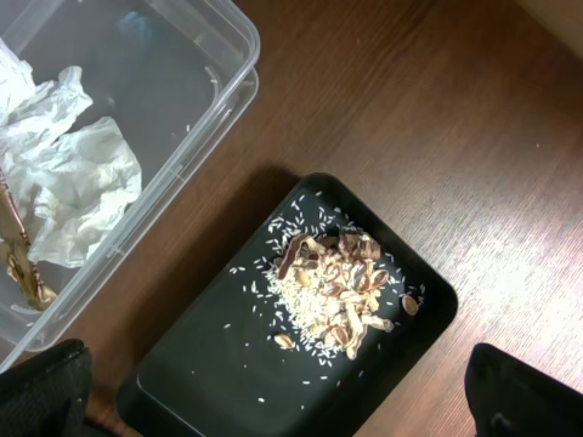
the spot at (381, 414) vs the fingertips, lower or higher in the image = lower
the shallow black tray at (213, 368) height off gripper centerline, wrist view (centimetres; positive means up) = -21.1
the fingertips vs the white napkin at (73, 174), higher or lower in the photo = lower
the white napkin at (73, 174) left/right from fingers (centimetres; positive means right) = -16.9
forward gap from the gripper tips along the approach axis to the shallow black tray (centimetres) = 20.5
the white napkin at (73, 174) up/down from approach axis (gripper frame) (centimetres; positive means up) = -3.1
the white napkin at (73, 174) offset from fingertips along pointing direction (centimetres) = 23.6
